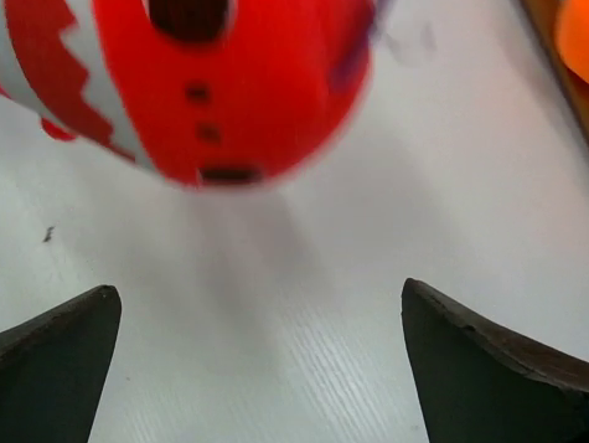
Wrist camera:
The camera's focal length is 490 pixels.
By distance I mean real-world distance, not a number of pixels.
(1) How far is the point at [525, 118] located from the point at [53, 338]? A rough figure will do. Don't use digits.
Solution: thirty-nine centimetres
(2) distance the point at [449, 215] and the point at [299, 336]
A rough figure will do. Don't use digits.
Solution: fifteen centimetres
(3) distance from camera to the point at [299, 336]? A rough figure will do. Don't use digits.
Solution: thirty-five centimetres
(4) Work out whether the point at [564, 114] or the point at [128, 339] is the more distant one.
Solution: the point at [564, 114]
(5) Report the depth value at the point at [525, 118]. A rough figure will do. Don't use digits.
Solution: forty centimetres
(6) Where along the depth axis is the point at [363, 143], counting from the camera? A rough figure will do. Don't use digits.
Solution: thirty-eight centimetres
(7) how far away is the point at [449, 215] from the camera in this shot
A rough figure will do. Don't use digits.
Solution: thirty-seven centimetres
